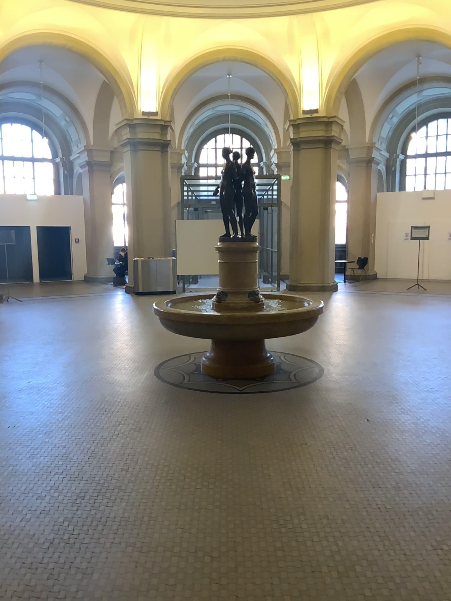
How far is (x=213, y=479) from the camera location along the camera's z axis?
10.4 feet

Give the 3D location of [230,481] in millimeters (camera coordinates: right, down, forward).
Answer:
(36, 1186, 3150)

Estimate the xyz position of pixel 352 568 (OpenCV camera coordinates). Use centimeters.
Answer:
(60, 128, 233)

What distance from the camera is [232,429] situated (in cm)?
400

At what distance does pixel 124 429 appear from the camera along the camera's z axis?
3992 millimetres

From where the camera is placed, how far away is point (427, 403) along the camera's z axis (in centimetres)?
447

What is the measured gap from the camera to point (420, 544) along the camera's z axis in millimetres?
2498

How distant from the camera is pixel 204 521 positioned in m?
2.71

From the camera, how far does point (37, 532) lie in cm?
261

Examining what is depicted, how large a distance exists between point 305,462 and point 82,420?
6.31ft

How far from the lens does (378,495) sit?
9.73 ft

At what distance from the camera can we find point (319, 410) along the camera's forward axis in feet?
14.4

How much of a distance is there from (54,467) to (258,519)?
147cm

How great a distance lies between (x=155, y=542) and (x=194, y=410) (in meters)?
1.91

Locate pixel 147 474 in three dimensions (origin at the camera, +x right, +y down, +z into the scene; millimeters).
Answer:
(-499, 1176, 3246)
